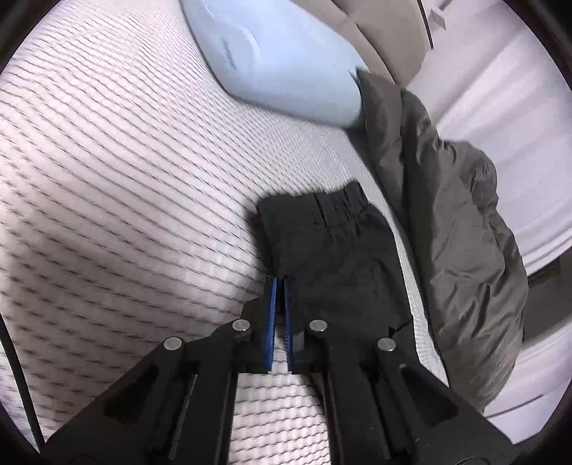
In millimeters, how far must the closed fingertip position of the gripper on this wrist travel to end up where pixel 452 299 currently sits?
400

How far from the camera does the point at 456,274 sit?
12.87 inches

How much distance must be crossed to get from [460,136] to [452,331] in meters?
1.43

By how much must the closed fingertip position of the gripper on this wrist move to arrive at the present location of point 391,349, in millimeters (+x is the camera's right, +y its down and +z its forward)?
(40, 8, -67)

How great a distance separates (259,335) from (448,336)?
0.46 meters

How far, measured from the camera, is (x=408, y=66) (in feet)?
3.44

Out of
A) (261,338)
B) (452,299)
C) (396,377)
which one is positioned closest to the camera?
(396,377)

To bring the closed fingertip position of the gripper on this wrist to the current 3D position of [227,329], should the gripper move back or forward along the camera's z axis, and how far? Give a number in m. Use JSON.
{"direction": "back", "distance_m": 0.051}

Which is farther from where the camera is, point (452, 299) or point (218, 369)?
point (452, 299)

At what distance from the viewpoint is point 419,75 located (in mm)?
1061

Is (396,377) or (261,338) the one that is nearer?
(396,377)

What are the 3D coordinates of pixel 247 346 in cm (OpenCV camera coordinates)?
(-1.3, 4.5, 7.6)

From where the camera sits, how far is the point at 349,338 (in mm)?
73

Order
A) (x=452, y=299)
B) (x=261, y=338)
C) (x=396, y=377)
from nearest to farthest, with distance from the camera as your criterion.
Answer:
(x=396, y=377)
(x=261, y=338)
(x=452, y=299)

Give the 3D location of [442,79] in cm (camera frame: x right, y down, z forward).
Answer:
(112.3, -104.6, 94.9)

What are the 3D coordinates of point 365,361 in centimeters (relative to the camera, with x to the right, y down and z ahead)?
(3.0, 4.8, 6.5)

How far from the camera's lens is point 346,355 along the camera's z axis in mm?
63

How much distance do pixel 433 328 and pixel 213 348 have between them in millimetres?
434

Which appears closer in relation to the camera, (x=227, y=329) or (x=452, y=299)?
(x=227, y=329)

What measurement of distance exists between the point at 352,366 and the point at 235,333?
0.149 ft

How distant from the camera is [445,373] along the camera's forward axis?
12.47 inches

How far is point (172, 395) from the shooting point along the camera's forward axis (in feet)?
0.15

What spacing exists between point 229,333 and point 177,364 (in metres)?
0.03

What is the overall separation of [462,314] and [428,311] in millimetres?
107

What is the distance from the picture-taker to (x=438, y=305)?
317 mm

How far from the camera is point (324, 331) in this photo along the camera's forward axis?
3.07 inches
